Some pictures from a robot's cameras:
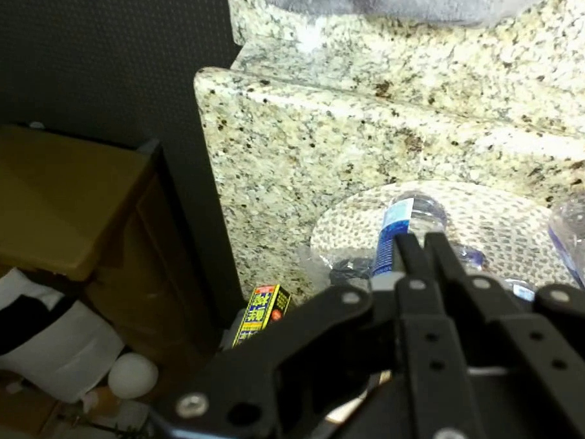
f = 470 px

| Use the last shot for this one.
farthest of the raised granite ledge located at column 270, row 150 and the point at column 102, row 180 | the point at column 102, row 180 |
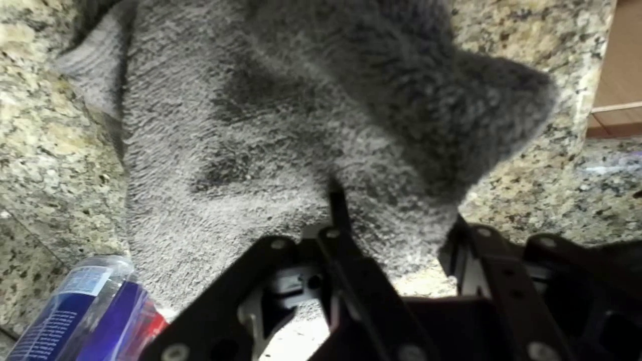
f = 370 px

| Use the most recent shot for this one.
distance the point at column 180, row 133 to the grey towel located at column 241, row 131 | 0.03 meters |
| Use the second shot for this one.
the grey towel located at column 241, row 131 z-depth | 0.17 meters |
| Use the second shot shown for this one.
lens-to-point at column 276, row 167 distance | 0.17 meters |
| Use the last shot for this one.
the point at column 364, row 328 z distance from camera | 0.08 meters |
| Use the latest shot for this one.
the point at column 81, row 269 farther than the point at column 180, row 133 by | 0.17 meters |
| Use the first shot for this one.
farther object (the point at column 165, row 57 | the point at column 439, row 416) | the point at column 165, row 57 |
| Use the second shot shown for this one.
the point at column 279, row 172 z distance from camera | 0.17 meters |
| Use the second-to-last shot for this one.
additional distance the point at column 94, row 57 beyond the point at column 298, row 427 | 1.83 meters |
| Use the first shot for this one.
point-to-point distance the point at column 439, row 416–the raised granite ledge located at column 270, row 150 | 0.50 meters |
